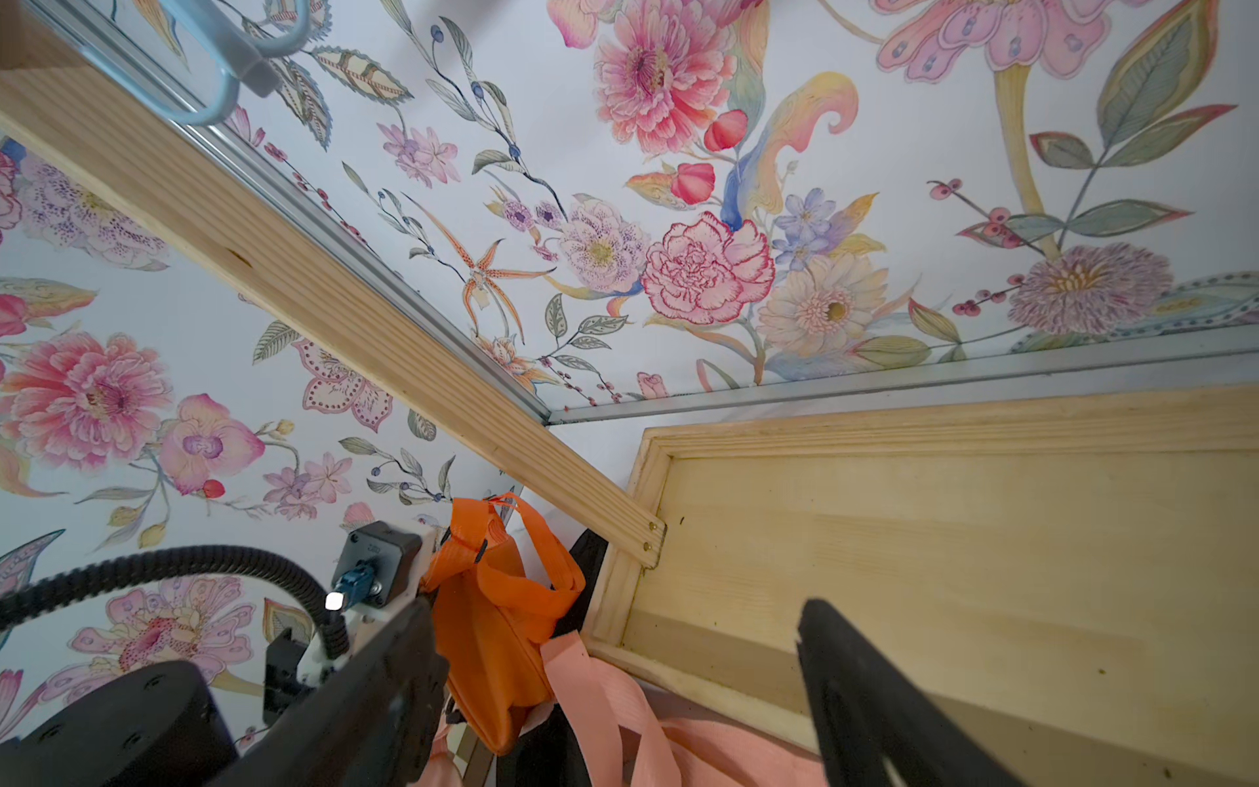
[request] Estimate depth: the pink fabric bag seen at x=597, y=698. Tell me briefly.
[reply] It's roughly 35.5 centimetres from the lens.
